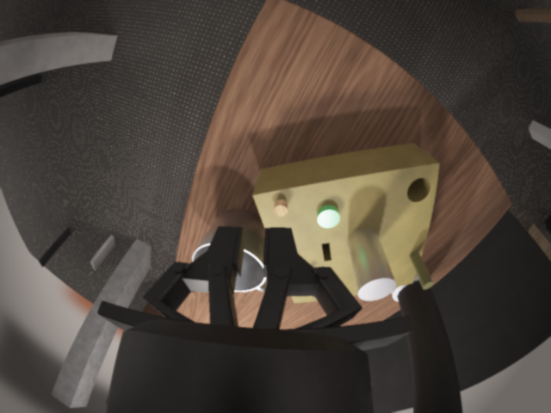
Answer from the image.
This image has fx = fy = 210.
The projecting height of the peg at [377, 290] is 6.8 cm.
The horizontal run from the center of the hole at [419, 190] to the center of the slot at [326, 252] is 12.5 cm.
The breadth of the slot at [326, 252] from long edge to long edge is 0.9 cm.
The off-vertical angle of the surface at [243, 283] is 3°.
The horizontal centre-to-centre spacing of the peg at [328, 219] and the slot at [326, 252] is 5.6 cm.
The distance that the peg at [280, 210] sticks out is 1.0 cm.
